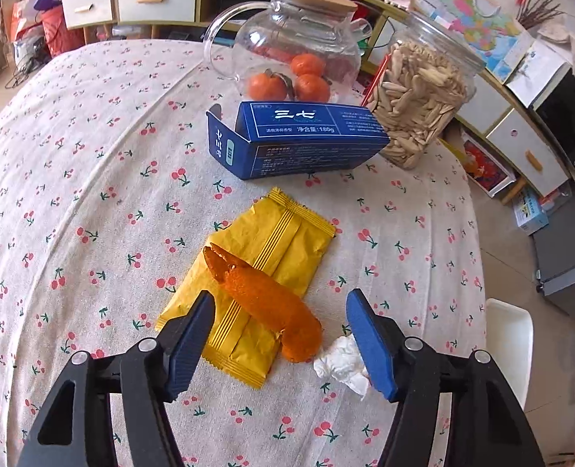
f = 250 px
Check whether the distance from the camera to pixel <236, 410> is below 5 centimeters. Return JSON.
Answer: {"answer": false}
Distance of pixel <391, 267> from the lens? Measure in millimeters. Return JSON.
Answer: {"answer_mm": 194}
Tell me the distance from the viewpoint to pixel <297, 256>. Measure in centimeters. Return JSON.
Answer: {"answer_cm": 17}
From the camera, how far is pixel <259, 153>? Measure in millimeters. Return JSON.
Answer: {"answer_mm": 160}
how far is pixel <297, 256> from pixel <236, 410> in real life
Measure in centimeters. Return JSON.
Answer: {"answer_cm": 11}
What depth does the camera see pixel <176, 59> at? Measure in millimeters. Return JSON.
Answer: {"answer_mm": 245}
